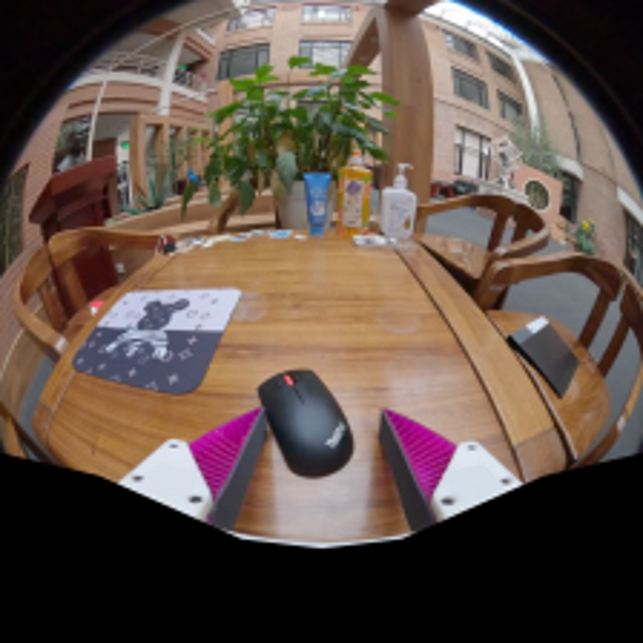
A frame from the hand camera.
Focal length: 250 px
I need to know which of the spot at (279,299) and the spot at (299,116) is farther from the camera.

The spot at (299,116)

Which is at a greater distance from the camera, the spot at (159,167) or the spot at (400,311)?

The spot at (159,167)

Estimate how far from the lens the spot at (251,305) is.

13.5 inches

how far away is the spot at (463,495) from the camera in this shot

2.4 inches

How far off is the spot at (452,251) from whoever took this picture?

41.9 inches

Find the distance between the spot at (463,495) and the spot at (251,305).

13.0 inches

